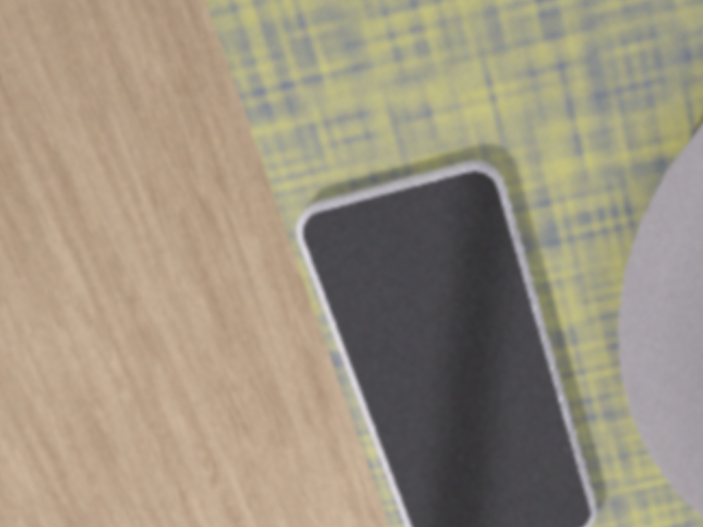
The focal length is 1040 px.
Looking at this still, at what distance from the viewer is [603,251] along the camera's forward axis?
0.369 m

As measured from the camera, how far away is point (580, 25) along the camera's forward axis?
1.137 ft

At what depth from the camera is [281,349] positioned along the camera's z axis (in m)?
1.224

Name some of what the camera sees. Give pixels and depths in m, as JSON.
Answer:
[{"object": "phone", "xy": [451, 360], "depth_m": 0.383}]

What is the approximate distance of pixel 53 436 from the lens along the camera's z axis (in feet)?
4.267

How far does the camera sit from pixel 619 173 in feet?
1.180

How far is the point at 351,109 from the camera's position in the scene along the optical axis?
0.367m

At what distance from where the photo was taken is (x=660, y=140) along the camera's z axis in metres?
0.354

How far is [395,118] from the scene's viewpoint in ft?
1.201
